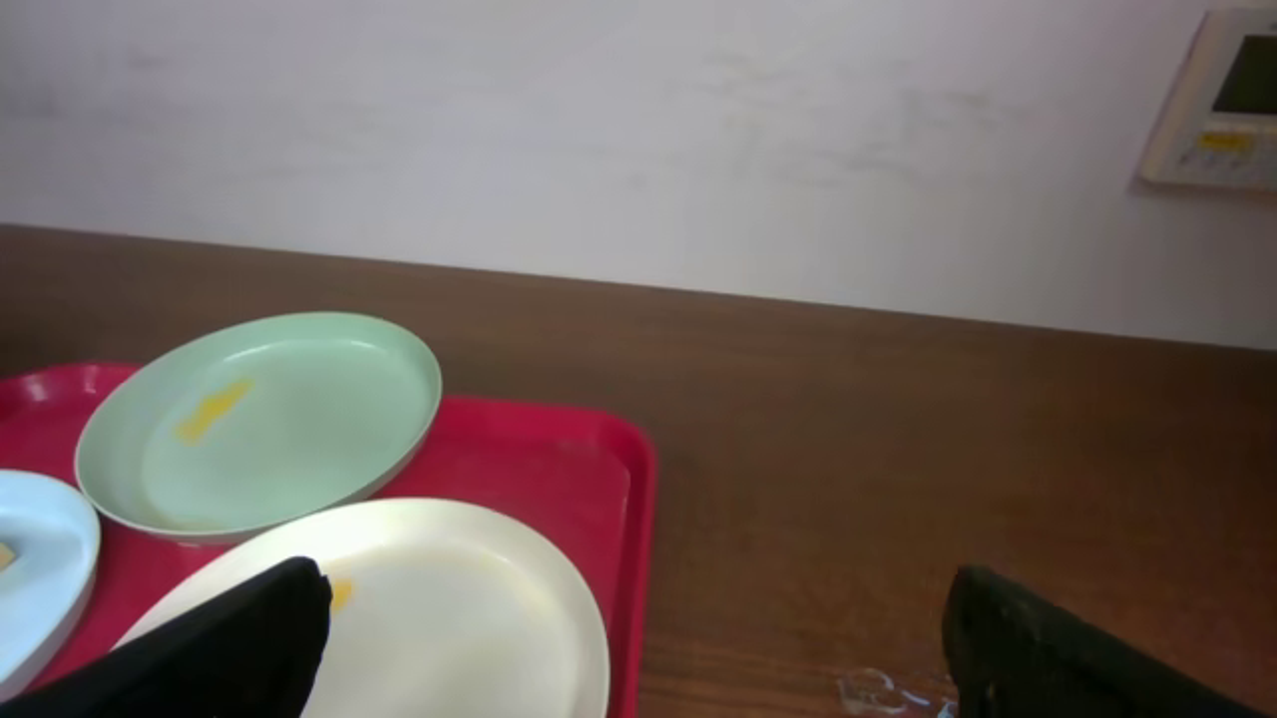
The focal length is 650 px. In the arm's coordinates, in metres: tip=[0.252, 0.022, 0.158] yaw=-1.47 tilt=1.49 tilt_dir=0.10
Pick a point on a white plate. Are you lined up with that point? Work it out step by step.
White plate: at (467, 639)
Spot straight below the gripper: below the picture
Gap right in the picture: about -0.064 m
Gap up in the picture: about 0.116 m
Picture right, in the arm's axes = (cos(yaw), sin(yaw)) = (cos(-1.47), sin(-1.47)) = (0.101, -0.995)
Picture up, in the arm's axes = (-sin(yaw), cos(yaw)) = (0.995, 0.101)
Move = gap right * picture right + gap up * picture up = -0.064 * (0.101, -0.995) + 0.116 * (0.995, 0.101) = (0.109, 0.075) m
Target = tip + move = (0.252, 0.022) + (0.109, 0.075) = (0.361, 0.097) m
Distance to move = sqrt(0.109^2 + 0.075^2) = 0.132 m
Lined up (within 0.02 m)? 0.132 >= 0.02, so no
